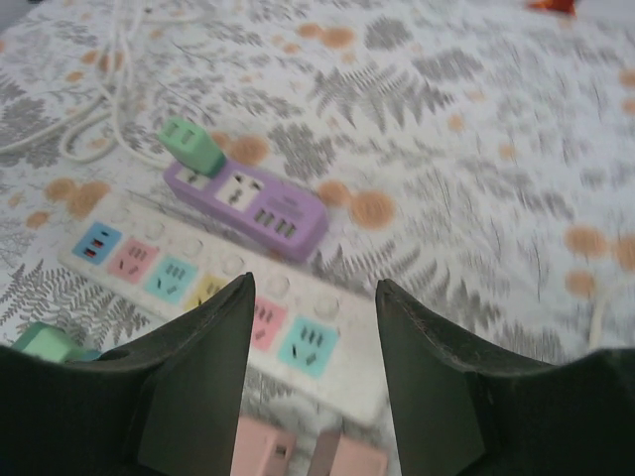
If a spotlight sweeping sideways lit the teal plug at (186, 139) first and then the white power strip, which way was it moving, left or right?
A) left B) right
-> B
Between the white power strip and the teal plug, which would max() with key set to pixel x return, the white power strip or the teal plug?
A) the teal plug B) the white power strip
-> B
